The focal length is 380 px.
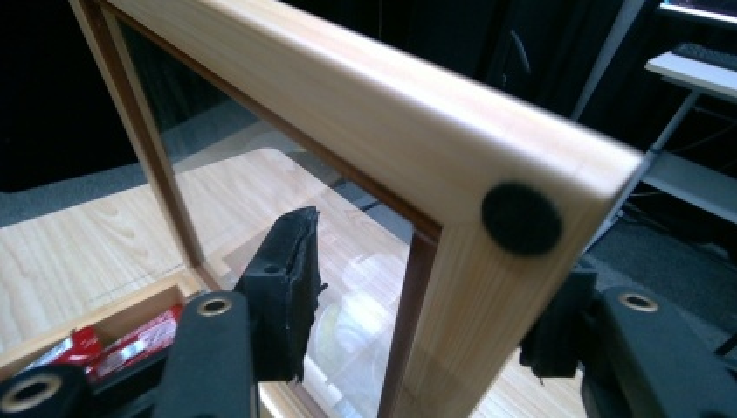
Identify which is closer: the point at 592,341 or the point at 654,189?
the point at 592,341

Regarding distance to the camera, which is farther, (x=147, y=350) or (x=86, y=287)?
(x=86, y=287)

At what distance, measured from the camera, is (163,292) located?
28.8 centimetres

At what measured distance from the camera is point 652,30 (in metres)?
1.474

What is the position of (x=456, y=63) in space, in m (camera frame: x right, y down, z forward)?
(0.338, -0.556, 1.451)

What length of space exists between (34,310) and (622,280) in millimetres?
1685

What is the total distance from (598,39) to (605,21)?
7.0cm

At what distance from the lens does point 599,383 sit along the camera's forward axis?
0.217ft

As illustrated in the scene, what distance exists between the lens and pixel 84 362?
9.29 inches

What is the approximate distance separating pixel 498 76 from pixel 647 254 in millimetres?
984

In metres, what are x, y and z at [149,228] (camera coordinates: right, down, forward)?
(-0.252, 0.022, 0.434)

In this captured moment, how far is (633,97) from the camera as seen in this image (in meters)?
1.597

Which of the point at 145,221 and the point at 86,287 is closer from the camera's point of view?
the point at 86,287

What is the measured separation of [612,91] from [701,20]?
1.196 feet

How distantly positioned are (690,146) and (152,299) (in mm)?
1861

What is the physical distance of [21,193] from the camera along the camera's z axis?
124.7 centimetres

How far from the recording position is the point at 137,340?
273mm

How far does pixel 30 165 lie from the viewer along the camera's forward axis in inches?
45.30

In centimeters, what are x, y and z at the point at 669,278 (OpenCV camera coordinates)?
(118.5, 27.5, 148.4)

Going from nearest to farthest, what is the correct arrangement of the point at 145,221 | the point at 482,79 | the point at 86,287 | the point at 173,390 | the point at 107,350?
the point at 173,390
the point at 107,350
the point at 86,287
the point at 145,221
the point at 482,79

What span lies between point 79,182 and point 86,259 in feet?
3.982

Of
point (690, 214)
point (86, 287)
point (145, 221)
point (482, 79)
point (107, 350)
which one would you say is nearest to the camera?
point (107, 350)

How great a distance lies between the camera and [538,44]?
161.9 cm
